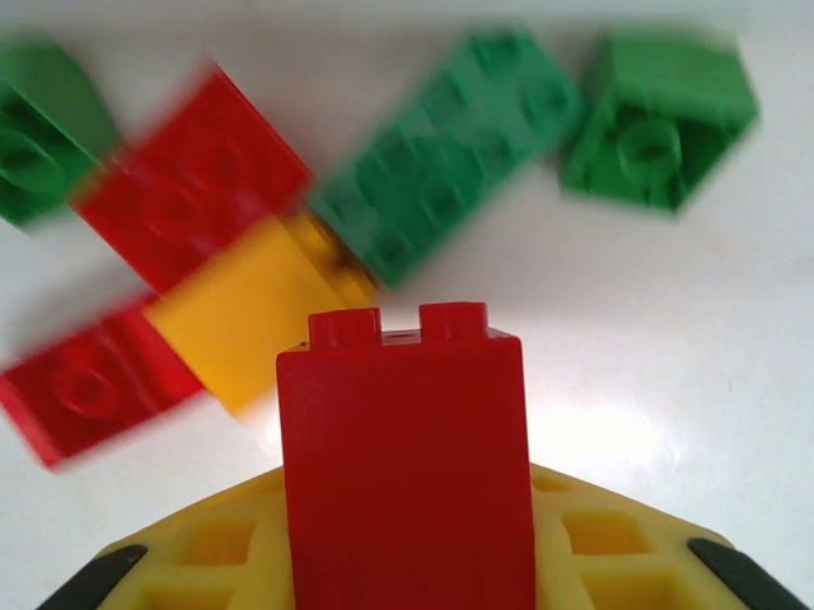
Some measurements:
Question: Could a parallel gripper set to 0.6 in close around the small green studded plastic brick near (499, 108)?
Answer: no

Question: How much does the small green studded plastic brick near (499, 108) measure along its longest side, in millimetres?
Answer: about 62 mm

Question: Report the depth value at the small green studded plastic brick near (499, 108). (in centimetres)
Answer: about 11.4 cm

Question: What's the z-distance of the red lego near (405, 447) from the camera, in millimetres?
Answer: about 67 mm

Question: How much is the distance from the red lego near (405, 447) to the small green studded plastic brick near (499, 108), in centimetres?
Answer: about 8.2 cm

